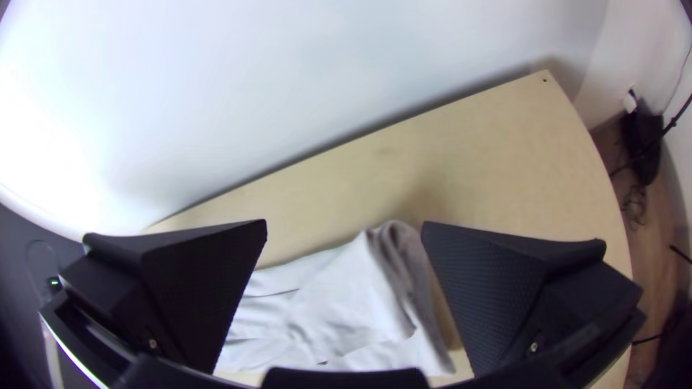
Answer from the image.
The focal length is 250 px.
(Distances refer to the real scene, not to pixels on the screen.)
Measure the straight-line distance from point (249, 21) to point (543, 138).

38.6 cm

Measure the straight-line distance from point (435, 331) to point (507, 92).

34.2 cm

Measure the straight-line distance from point (422, 166) to point (519, 131).

14.9 cm

Looking from the camera, how much further away is point (140, 230) than point (543, 138)?

37.8 cm

Point (422, 166) — depth?

32.4 cm

Point (435, 331) is it farther from camera than point (519, 131)? Reply YES or NO.

NO

How far does point (507, 92) lie from the point of view of this shot?

29.9 cm

